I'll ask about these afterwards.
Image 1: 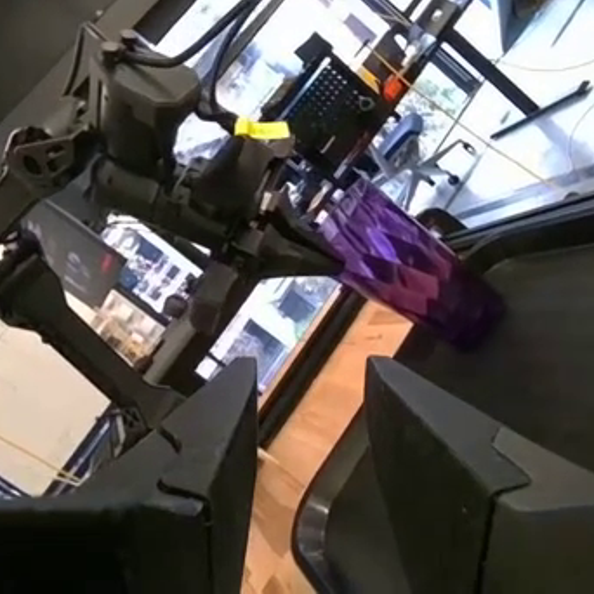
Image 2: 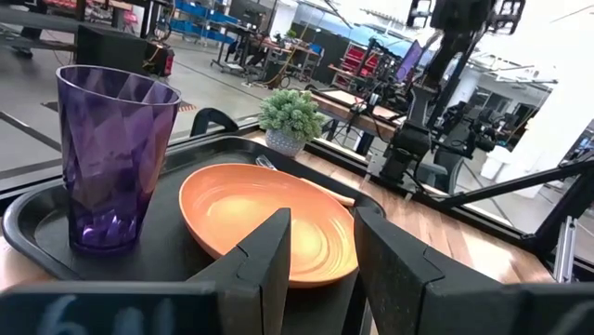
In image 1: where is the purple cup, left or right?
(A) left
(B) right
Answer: (B) right
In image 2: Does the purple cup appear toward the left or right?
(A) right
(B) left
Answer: (B) left
